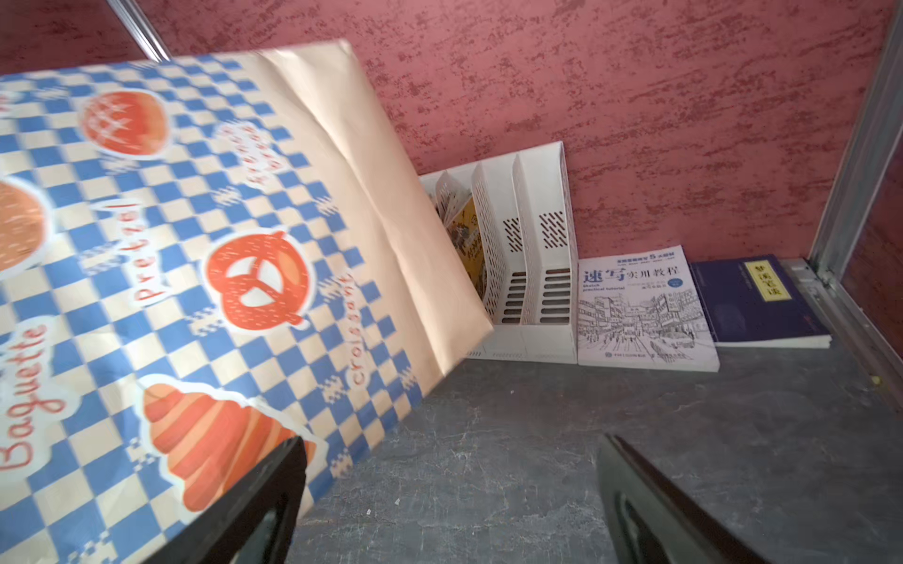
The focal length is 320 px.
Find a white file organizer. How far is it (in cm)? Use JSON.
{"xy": [518, 183], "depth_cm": 60.9}
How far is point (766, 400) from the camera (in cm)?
41.4
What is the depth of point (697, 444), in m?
0.406
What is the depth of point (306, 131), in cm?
22.5
